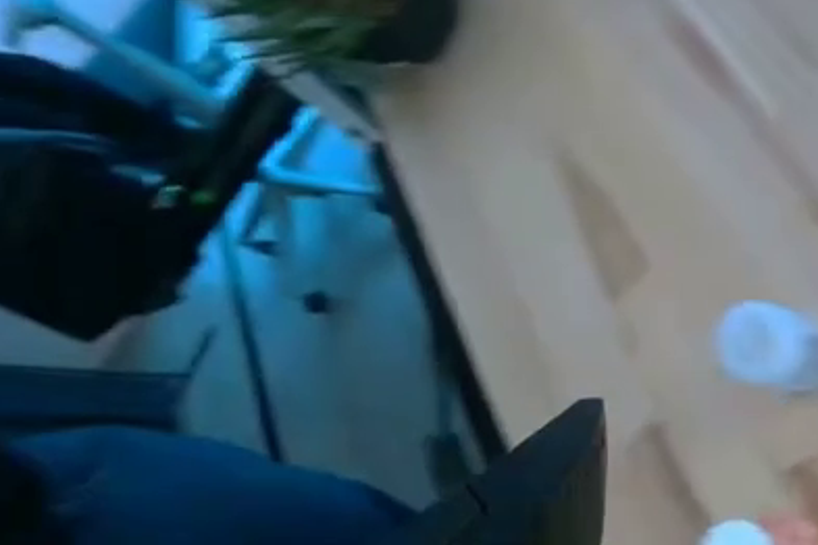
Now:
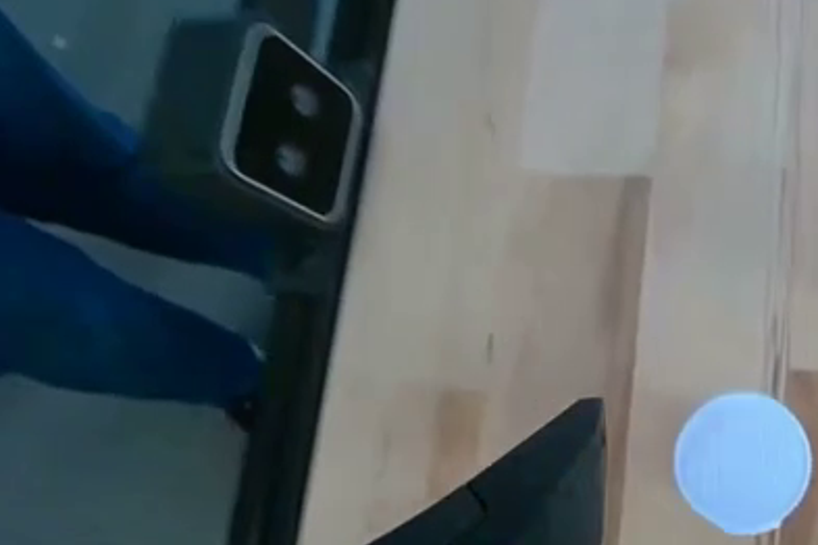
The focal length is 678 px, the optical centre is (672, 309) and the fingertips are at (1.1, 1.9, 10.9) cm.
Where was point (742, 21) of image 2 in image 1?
[649, 309]
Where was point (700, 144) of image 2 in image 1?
[675, 384]
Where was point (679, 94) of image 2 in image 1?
[644, 364]
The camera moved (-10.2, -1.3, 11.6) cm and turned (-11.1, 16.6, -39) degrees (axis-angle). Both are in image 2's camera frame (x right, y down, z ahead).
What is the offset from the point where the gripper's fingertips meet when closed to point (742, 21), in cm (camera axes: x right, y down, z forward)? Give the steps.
In image 1: (649, 309)
Lens distortion: small
With the camera's turn undone = (649, 309) rotated by (11.1, -16.6, 39) degrees = (508, 98)
Parallax in x = 508 - 742 = -234 px
Pixels from centre = 508 - 672 = -164 px
Depth = (focal length * move right - pixels from centre * move ahead) / parallax = (678 * (-10.2) - (-164) * 11.6) / (-234) = (-6915.6 - (-1902.4)) / (-234) = -5013.2 / (-234) = 21.4 cm
Right of the camera = (x - centre x) * depth / focal length = (742 - 672) * 21.4 / 678 = 2.2 cm
Down from the camera = (y - centre y) * depth / focal length = (21 - 309) * 21.4 / 678 = -9.1 cm
Offset = (right, down, depth) - fingertips = (2.2, -9.1, 21.4) - (1.1, 1.9, 10.9) = (1.1, -11.0, 10.5) cm
Between the fingers? no
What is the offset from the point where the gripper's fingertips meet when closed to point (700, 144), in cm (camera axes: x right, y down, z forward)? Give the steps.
In image 1: (675, 384)
Lens distortion: small
With the camera's turn undone = (675, 384) rotated by (11.1, -16.6, 39) degrees = (482, 179)
Parallax in x = 482 - 700 = -218 px
Pixels from centre = 482 - 672 = -190 px
Depth = (focal length * move right - pixels from centre * move ahead) / parallax = (678 * (-10.2) - (-190) * 11.6) / (-218) = (-6915.6 - (-2204)) / (-218) = -4711.6 / (-218) = 21.6 cm
Right of the camera = (x - centre x) * depth / focal length = (700 - 672) * 21.6 / 678 = 0.9 cm
Down from the camera = (y - centre y) * depth / focal length = (144 - 309) * 21.6 / 678 = -5.3 cm
Offset = (right, down, depth) - fingertips = (0.9, -5.3, 21.6) - (1.1, 1.9, 10.9) = (-0.2, -7.2, 10.7) cm
Between the fingers? no
